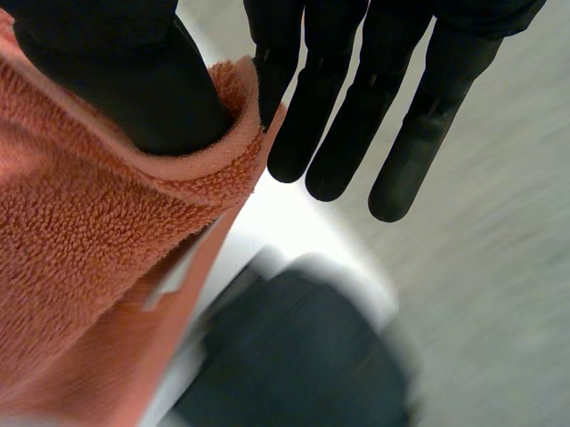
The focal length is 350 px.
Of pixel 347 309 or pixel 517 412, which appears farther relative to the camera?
pixel 517 412

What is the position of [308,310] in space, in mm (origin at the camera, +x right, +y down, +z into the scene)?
(22, 83, 290)

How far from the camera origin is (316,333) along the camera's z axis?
27.5cm

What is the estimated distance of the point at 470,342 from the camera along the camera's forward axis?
632mm

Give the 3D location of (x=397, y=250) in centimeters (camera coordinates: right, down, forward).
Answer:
(20.8, 7.1, 63.0)

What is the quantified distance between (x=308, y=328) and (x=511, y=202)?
43.8 cm

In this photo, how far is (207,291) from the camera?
336mm

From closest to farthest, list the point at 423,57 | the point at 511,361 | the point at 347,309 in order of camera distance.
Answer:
the point at 347,309 → the point at 423,57 → the point at 511,361

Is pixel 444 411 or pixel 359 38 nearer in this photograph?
pixel 359 38

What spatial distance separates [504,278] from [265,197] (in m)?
0.418

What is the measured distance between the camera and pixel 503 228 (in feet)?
1.814

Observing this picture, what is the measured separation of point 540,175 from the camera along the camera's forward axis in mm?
512

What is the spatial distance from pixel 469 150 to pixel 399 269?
0.774 feet

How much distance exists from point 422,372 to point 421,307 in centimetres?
14.9

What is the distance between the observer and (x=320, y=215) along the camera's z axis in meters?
0.630

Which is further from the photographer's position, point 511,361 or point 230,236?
point 511,361

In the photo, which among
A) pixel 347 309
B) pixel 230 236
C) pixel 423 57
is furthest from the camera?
pixel 423 57

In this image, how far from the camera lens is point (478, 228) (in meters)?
0.567

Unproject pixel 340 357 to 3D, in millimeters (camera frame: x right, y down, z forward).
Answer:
(47, 117, 279)

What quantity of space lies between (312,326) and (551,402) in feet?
2.009

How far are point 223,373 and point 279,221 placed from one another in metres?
0.282

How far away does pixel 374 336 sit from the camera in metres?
0.336

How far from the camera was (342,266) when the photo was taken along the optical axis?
58.1cm
